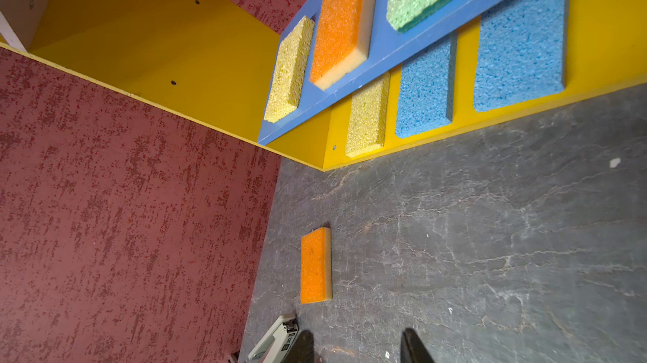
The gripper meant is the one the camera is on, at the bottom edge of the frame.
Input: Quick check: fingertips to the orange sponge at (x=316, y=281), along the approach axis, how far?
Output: About 10.3 in.
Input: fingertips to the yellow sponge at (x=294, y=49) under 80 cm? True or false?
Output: True.
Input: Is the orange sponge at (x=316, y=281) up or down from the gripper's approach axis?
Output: Down.
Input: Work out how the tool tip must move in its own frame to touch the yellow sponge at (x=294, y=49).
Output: Left by 3.2 in, up by 4.4 in, forward by 12.6 in.
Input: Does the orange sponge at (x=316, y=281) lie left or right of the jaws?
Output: Left.
